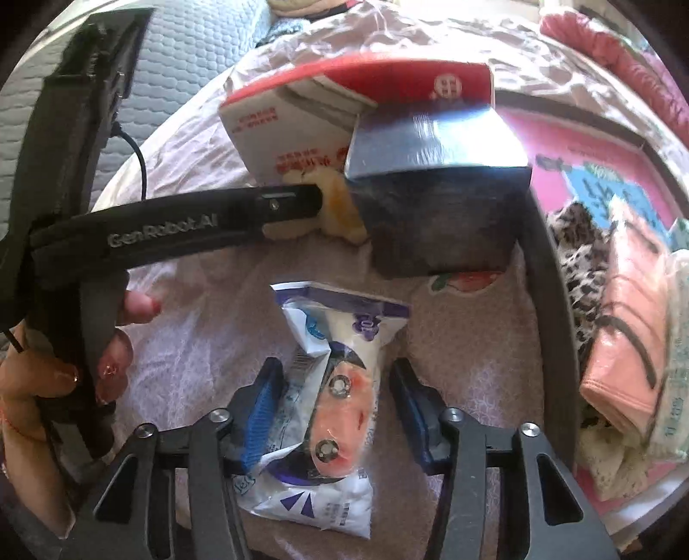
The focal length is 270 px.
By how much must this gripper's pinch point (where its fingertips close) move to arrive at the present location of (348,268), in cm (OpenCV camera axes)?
(0.3, -5.0, 1.0)

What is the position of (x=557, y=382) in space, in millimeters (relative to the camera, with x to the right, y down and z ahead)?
(85, 34, 74)

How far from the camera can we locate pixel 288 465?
0.270 ft

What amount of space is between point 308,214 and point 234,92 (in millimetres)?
127

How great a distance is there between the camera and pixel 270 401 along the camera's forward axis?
9.4cm

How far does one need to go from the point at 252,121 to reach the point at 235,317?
0.411ft

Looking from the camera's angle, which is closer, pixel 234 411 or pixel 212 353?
pixel 234 411

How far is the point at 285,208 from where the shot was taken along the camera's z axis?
11.3cm

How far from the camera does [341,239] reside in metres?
0.148

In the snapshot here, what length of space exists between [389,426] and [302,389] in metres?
0.039

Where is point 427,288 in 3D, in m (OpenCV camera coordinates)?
(0.045, -0.003, 0.130)

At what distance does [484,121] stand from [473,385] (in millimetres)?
118

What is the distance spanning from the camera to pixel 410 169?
0.084 metres

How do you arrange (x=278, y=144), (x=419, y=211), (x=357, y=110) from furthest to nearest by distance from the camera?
(x=278, y=144), (x=357, y=110), (x=419, y=211)

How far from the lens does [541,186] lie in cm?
12.4

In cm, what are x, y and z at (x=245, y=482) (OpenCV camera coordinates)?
(-3.7, 7.3, 8.0)

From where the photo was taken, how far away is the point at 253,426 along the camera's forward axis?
0.075 meters

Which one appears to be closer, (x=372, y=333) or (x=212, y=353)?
(x=372, y=333)

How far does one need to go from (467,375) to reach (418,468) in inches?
1.79

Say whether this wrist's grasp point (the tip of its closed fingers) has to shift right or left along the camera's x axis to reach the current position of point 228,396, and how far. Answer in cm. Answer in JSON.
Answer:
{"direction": "left", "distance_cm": 5.8}

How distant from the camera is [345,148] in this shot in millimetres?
151

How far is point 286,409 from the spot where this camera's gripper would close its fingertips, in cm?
3.9

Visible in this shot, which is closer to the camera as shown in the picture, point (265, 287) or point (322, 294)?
point (322, 294)

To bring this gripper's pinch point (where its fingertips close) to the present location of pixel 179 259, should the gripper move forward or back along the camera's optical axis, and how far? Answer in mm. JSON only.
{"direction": "forward", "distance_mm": 46}

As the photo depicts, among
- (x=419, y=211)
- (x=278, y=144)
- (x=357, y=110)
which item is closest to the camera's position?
(x=419, y=211)

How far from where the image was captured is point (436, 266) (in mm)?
126
